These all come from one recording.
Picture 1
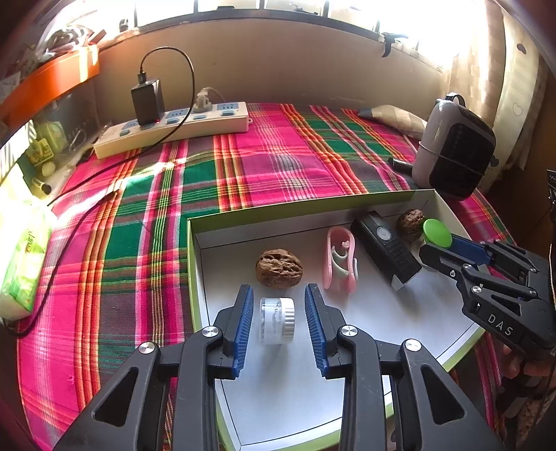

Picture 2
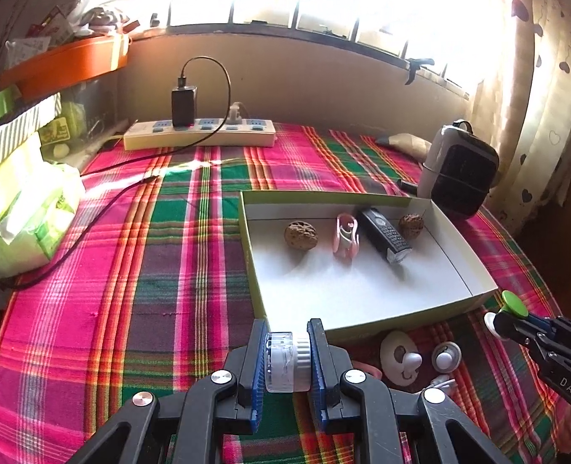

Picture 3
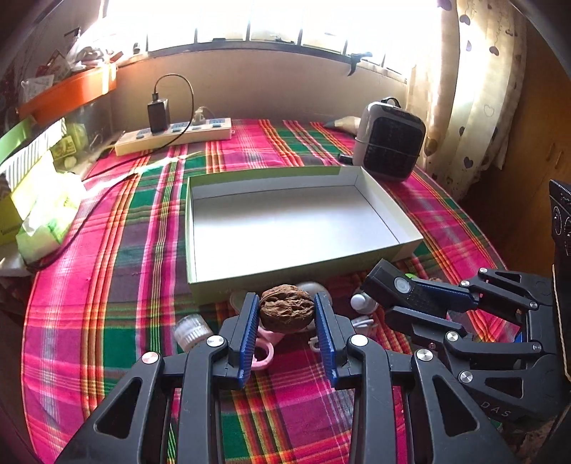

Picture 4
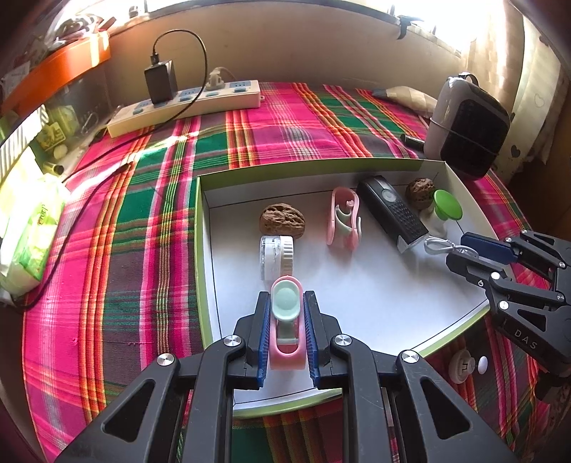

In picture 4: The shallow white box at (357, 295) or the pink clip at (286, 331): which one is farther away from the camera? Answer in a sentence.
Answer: From the camera's viewpoint, the farther of the shallow white box at (357, 295) and the pink clip at (286, 331) is the shallow white box.
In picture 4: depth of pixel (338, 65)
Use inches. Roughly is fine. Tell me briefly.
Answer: The depth of pixel (338, 65) is 15 inches.
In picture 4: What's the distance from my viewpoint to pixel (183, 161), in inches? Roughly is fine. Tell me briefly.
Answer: The image puts pixel (183, 161) at a depth of 8 inches.
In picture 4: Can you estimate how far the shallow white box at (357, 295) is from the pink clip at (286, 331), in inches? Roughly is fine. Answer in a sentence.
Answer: The direct distance between the pink clip at (286, 331) and the shallow white box at (357, 295) works out to 2 inches.
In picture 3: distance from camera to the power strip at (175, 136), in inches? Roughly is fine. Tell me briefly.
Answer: The power strip at (175, 136) sits 14 inches from the camera.
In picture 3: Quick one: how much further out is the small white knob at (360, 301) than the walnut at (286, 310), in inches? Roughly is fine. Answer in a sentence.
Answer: Subtracting the depth of the walnut at (286, 310) from that of the small white knob at (360, 301) gives 3 inches.
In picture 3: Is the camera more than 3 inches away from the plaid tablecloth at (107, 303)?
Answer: Yes.
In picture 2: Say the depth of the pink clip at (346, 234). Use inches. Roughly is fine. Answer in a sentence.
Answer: The distance from the camera to the pink clip at (346, 234) is 10 inches.
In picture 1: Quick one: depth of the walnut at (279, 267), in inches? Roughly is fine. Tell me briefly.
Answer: The scene depth at the walnut at (279, 267) is 5 inches.
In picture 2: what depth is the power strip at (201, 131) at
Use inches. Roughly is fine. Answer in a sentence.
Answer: Relative to the camera, the power strip at (201, 131) sits at a depth of 15 inches.
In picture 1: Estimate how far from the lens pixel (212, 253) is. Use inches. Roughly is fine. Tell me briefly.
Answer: The camera is separated from pixel (212, 253) by 6 inches.
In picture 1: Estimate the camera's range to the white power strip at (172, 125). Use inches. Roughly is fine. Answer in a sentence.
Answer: The camera sees the white power strip at (172, 125) at a depth of 10 inches.
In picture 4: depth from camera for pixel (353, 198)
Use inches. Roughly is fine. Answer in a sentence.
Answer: Relative to the camera, pixel (353, 198) sits at a depth of 6 inches.
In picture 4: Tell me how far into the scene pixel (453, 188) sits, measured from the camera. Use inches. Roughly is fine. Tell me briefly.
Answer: The distance from the camera to pixel (453, 188) is 7 inches.
